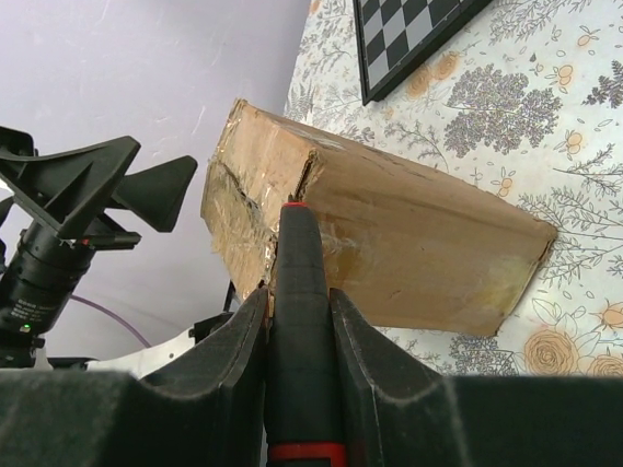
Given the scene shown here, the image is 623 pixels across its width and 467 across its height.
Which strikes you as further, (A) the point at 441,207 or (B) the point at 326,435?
(A) the point at 441,207

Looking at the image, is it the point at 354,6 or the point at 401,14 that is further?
the point at 354,6

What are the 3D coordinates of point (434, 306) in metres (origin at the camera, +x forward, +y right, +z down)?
(0.302, 0.086, 0.052)

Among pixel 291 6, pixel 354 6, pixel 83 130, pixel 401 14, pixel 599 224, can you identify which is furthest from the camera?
pixel 291 6

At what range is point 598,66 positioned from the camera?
323mm

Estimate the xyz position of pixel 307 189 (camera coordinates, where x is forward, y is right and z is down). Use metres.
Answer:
(0.225, -0.002, -0.023)

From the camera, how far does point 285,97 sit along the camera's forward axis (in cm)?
86.9

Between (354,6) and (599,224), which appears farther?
(354,6)

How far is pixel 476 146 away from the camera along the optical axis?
40.8cm

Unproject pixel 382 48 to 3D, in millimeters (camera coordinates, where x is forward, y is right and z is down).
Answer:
(536, 88, -228)

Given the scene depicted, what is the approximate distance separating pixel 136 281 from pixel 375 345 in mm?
779

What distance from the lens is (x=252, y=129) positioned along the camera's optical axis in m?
0.30

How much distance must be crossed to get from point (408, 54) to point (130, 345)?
2.284 feet

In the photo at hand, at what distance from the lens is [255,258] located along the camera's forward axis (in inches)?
10.31

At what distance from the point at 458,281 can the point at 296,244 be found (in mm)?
180

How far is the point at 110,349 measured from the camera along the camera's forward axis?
79.4cm

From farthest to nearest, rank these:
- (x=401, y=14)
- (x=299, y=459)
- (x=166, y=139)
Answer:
(x=166, y=139)
(x=401, y=14)
(x=299, y=459)

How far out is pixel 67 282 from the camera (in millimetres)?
371

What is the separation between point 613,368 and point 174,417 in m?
0.32

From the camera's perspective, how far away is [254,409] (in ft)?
0.33

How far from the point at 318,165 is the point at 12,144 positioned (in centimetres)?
31.1

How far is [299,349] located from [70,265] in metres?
0.32

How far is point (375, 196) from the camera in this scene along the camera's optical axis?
0.24m
